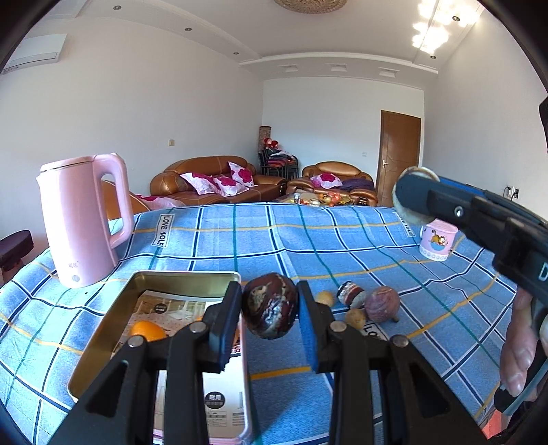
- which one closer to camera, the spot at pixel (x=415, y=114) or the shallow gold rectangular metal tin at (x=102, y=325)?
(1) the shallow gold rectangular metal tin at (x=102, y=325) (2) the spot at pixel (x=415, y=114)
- 1
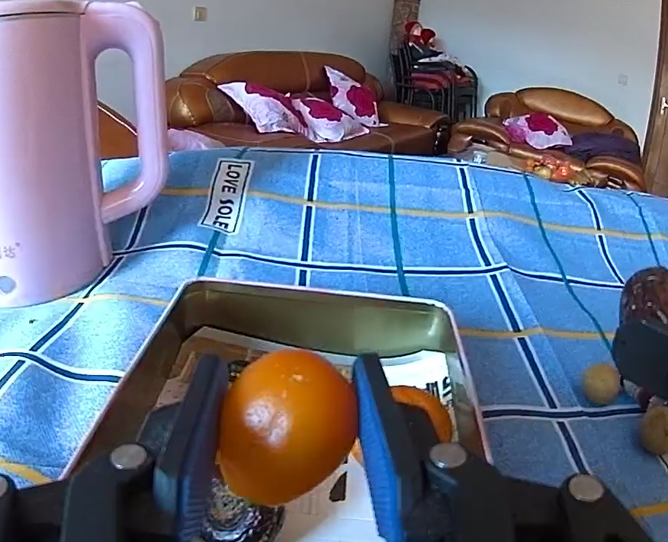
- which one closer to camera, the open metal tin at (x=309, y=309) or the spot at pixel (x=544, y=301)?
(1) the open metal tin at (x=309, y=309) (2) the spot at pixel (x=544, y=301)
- 1
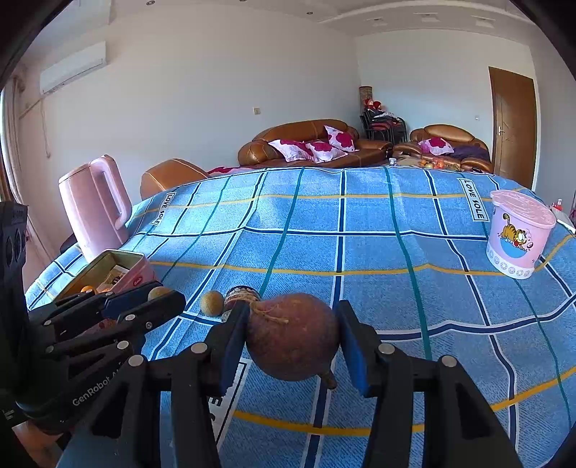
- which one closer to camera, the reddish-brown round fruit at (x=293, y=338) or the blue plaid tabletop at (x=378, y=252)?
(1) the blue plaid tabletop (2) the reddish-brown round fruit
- 2
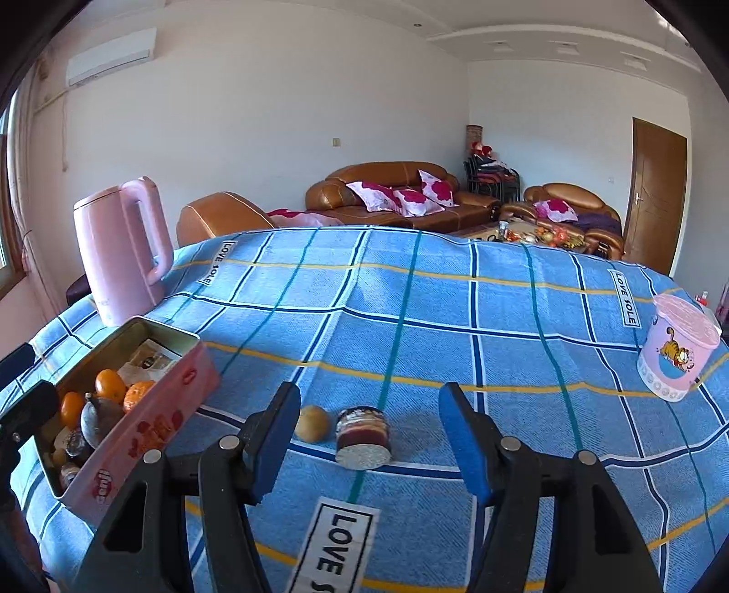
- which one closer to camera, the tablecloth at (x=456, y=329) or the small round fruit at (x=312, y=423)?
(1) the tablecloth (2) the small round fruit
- 2
